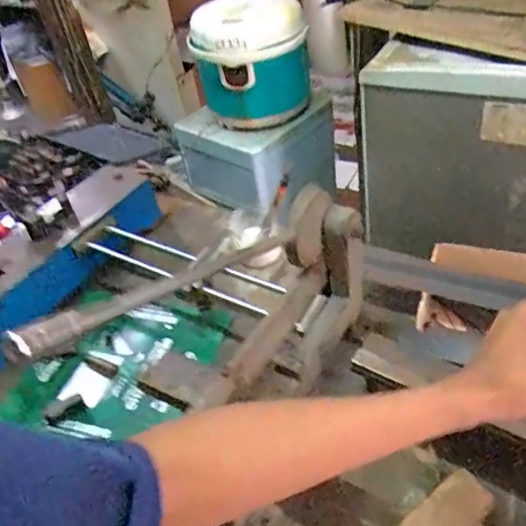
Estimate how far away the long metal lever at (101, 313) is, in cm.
50.2
